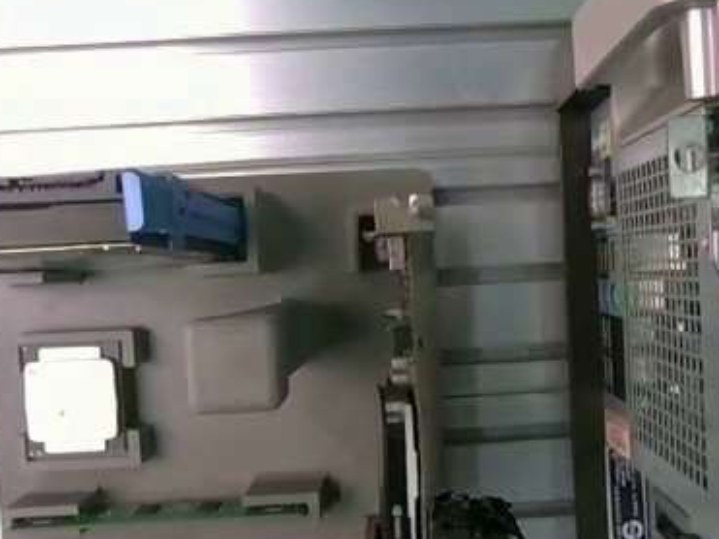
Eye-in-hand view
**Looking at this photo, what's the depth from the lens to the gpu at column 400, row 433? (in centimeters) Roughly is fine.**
30

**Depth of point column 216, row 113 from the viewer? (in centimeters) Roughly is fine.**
38

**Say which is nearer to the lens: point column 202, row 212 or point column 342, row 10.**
point column 202, row 212

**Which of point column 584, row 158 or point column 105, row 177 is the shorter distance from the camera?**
point column 105, row 177

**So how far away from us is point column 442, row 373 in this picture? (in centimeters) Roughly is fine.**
38

